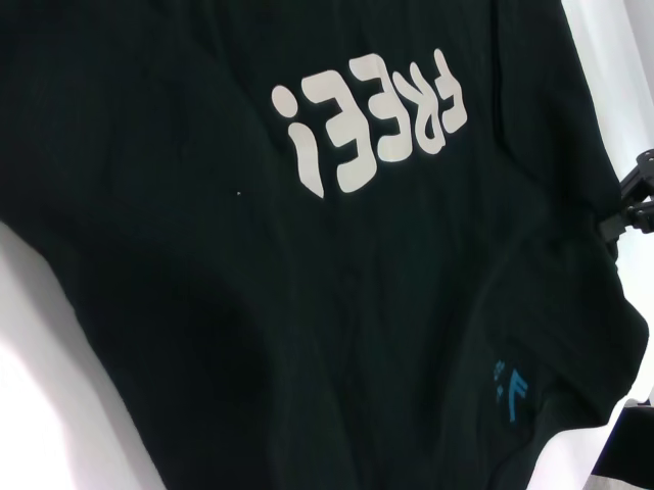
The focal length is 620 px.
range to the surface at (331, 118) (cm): 26.9
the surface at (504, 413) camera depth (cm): 32.7
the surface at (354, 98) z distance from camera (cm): 28.4
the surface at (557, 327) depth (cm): 38.8
